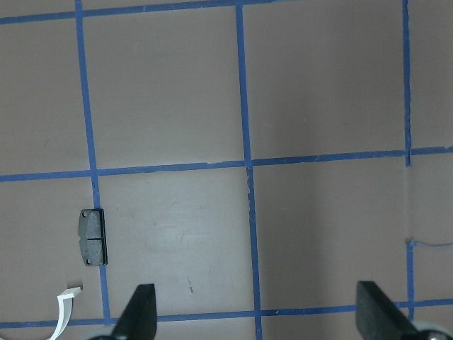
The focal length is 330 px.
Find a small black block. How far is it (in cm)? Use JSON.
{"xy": [92, 237], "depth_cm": 52.6}
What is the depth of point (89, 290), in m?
0.543
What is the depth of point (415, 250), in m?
0.522
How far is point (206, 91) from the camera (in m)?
0.502
